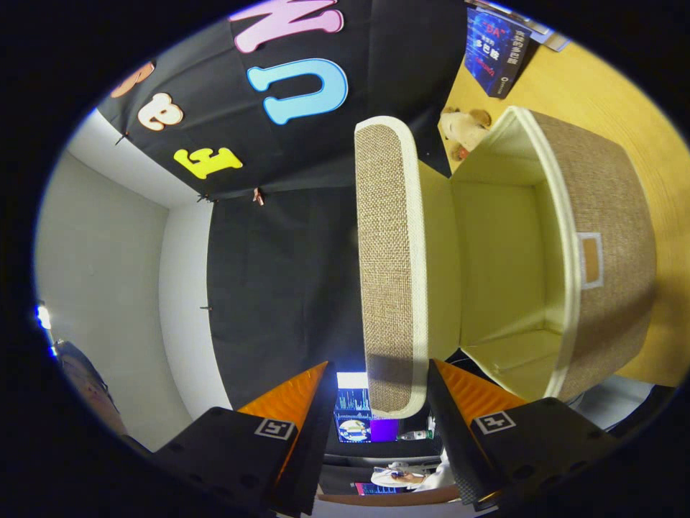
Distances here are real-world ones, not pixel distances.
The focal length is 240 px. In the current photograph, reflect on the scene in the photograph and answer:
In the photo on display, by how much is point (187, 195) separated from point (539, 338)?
1997 millimetres

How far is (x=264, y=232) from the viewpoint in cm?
125.5

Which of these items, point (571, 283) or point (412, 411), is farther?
point (412, 411)

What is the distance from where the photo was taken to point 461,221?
0.30 metres

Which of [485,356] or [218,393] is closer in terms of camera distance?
[485,356]

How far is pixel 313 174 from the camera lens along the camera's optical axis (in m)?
1.21

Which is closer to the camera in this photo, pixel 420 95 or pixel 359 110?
pixel 420 95

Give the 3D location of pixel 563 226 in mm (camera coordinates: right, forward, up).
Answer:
(112, 83, 21)

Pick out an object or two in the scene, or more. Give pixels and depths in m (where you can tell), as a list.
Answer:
- storage box [604,260]
- lit monitor [352,414]
- small plush toy [464,129]: 0.422 m
- dark book [497,51]
- wooden table [677,179]

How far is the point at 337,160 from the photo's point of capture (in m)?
1.08

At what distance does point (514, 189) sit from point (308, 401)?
1.293 feet

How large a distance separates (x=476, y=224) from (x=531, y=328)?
0.21m

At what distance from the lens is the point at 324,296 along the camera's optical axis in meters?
1.14

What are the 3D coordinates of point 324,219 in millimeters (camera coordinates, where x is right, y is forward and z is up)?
(-109, 1203, 236)

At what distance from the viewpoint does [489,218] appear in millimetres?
289

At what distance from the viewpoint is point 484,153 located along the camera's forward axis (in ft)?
0.64

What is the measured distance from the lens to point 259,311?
118.5cm

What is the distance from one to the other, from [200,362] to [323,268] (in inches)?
48.24
